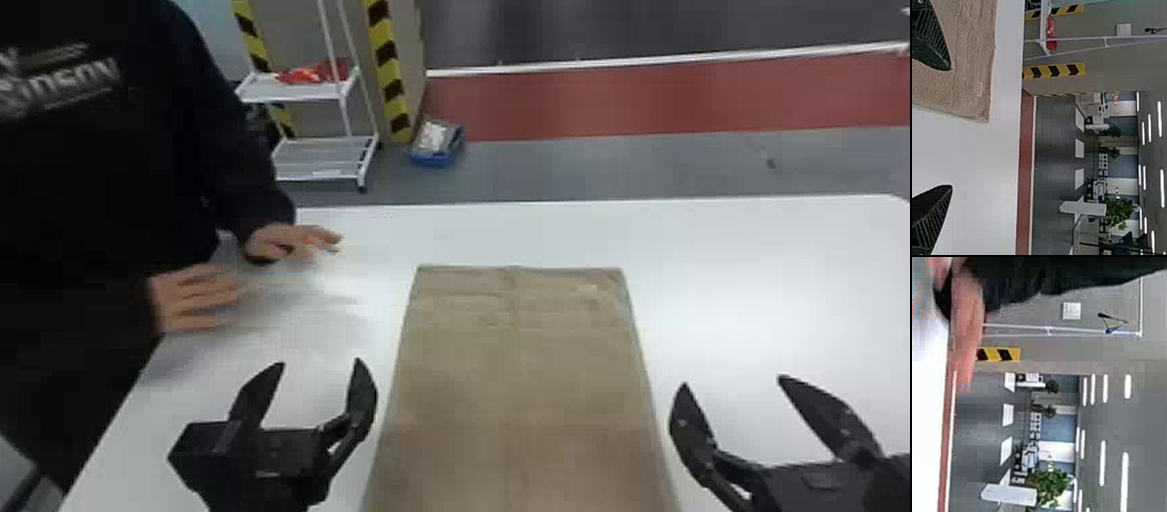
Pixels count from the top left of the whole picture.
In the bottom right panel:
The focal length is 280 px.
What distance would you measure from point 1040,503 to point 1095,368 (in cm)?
703.4

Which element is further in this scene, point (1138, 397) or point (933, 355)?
point (1138, 397)

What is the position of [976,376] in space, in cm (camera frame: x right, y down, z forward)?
(-91.0, -11.4, 403.4)

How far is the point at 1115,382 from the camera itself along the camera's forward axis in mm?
7880

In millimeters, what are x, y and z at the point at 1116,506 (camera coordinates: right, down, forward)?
(1745, 2822, 6922)

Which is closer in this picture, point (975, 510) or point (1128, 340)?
point (1128, 340)

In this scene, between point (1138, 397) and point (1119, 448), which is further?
point (1119, 448)

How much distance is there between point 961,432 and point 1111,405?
5532 mm

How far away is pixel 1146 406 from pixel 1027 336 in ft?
12.695

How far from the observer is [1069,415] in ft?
46.684

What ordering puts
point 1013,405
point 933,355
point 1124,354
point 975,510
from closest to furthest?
1. point 933,355
2. point 1124,354
3. point 975,510
4. point 1013,405

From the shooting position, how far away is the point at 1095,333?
7.076ft

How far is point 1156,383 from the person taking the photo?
199.68 inches

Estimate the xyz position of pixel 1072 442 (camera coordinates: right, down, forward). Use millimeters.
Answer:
(1502, 2769, 14081)

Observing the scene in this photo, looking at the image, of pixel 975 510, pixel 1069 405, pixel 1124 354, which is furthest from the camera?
pixel 1069 405

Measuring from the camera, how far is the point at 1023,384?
372.09 inches

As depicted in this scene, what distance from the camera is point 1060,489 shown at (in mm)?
9155

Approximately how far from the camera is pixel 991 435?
5.305 meters

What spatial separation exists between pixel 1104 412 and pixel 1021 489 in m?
4.491

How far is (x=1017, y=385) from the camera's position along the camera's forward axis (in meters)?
9.264

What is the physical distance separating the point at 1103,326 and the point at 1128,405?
478.5 cm

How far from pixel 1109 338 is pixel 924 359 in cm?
182.8

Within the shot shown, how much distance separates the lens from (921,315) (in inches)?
18.25
